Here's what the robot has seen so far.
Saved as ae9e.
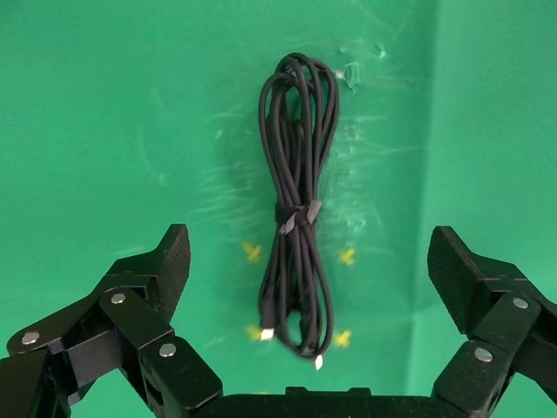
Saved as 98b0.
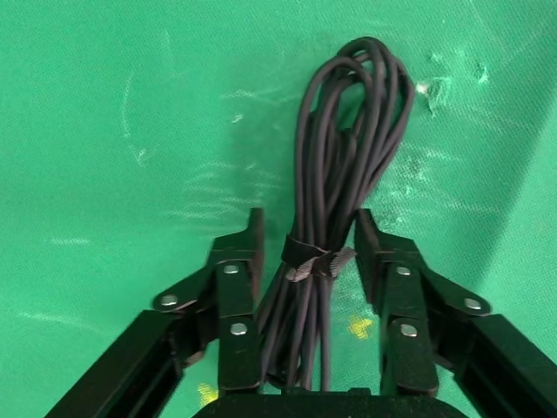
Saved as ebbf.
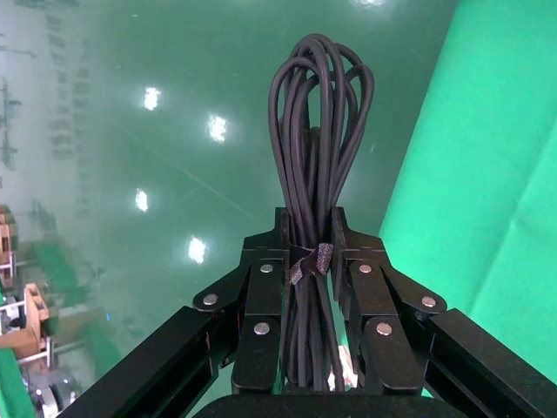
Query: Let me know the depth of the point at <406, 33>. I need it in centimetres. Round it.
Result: 37cm
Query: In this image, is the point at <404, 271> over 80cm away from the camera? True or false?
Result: false
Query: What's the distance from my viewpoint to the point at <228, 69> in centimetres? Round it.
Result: 56cm
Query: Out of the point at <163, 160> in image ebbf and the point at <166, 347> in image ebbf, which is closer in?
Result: the point at <166, 347> in image ebbf
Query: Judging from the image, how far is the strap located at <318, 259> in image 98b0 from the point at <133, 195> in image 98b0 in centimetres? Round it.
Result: 10cm
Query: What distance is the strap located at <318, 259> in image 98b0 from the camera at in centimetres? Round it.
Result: 17cm
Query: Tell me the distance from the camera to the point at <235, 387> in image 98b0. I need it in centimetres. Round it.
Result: 8cm
